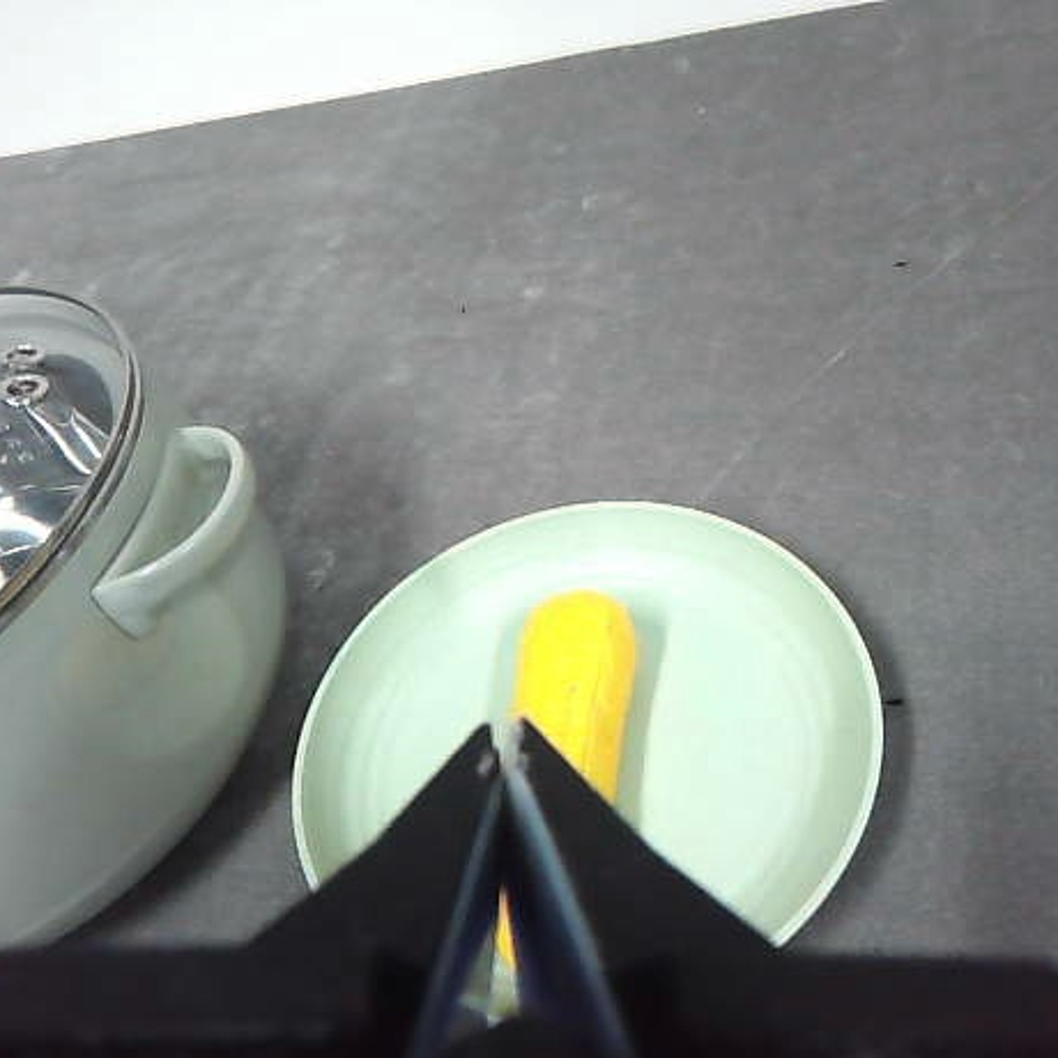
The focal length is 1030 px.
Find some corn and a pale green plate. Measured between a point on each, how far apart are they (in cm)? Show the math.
Corn: pixel (580, 663), depth ~ 34.6 cm
Pale green plate: pixel (764, 691), depth ~ 35.9 cm
Offset in the image plane ~ 6.5 cm
Depth offset = 35.9 - 34.6 = 1.3 cm
Total distance = sqrt(offset in the image plane**2 + depth offset**2) = sqrt(6.5**2 + 1.3**2) = 6.6 cm
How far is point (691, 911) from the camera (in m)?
0.09
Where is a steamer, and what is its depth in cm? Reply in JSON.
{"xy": [97, 714], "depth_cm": 32.1}
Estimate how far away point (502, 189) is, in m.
0.65
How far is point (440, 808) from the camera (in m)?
0.10
